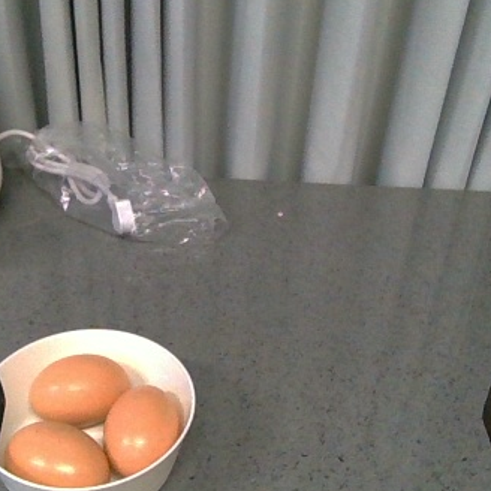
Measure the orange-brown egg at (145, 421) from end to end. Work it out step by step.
Real size ≈ 4.8 cm
Endpoints: (109, 458), (172, 395)
Apparent size = √((172 − 109)² + (458 − 395)²) = 89 px
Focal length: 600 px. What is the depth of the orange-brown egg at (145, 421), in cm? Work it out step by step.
Distance from the camera = focal length × real size ÷ apparent size = 600 × 4.8 ÷ 89 = 32.4 cm
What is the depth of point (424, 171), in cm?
71.1
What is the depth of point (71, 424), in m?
0.346
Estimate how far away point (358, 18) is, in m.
0.619
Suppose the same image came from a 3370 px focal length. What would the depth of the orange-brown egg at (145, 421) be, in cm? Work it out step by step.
Distance from the camera = focal length × real size ÷ apparent size = 3370 × 4.8 ÷ 89 = 181.8 cm
